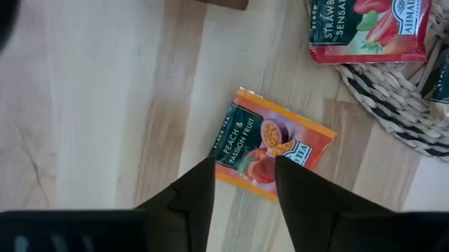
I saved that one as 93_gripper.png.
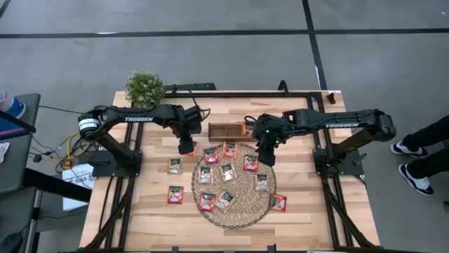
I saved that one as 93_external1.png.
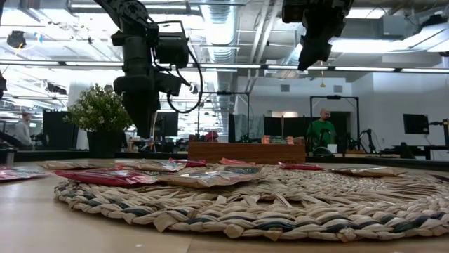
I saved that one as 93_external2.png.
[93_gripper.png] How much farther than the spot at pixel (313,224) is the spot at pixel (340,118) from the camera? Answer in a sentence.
The spot at pixel (340,118) is farther by 9.2cm.
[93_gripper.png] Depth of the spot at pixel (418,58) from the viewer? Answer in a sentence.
It's 14.3cm away.
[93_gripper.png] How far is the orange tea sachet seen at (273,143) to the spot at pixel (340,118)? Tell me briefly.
5.1cm or so.
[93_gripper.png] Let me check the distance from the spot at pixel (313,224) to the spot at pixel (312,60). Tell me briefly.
roughly 11.8cm
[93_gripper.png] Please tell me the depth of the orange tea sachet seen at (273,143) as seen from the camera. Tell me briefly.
15.9cm from the camera.
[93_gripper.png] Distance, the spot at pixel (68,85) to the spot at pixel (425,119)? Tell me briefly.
Straight line: 24.7cm.
